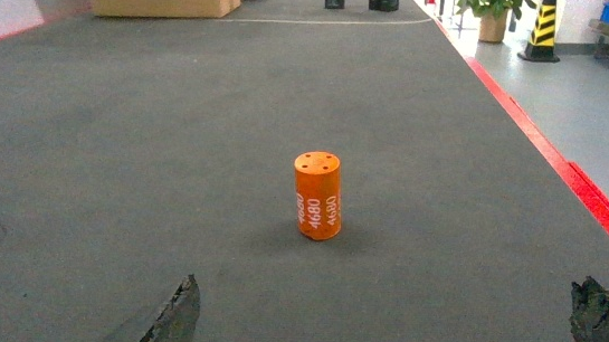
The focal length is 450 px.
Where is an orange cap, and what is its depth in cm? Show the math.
Position in the image: (319, 196)
Endpoints: (316, 151), (319, 240)
Span in pixels = sqrt((319 - 316)^2 + (240 - 151)^2) = 89 px
True span: about 8.9 cm
Depth = focal length * true span / span in pixels = 450 * 8.9 / 89 = 45.0 cm
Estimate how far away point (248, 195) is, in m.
0.53
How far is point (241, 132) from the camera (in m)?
0.69
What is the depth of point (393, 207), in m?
0.50
